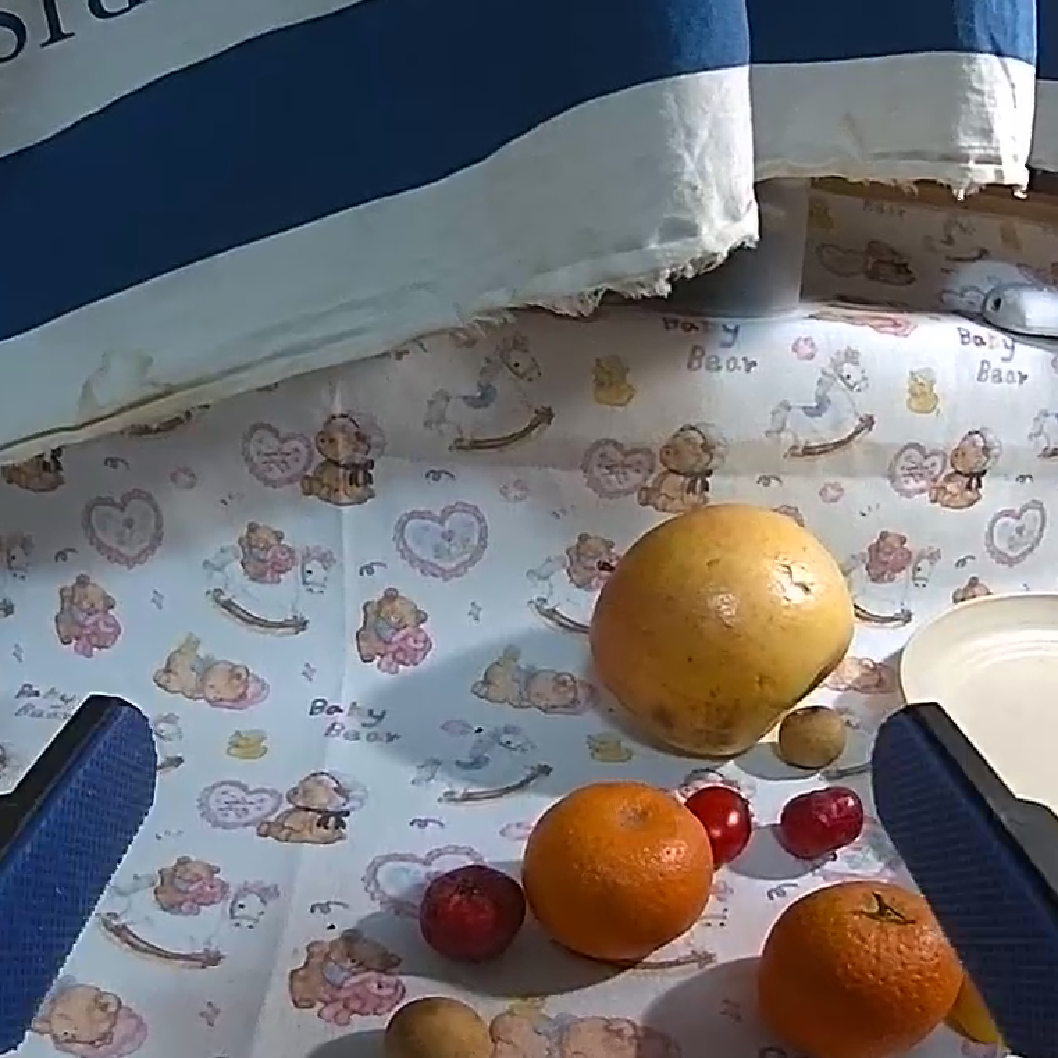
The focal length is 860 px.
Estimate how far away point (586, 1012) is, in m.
0.182
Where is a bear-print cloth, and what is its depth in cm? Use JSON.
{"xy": [338, 580], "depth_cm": 33.7}
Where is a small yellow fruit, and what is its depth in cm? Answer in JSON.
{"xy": [438, 1044], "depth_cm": 15.4}
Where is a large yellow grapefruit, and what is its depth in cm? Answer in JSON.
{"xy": [723, 617], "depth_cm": 25.3}
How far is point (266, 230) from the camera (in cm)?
24.7
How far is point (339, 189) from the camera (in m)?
0.245
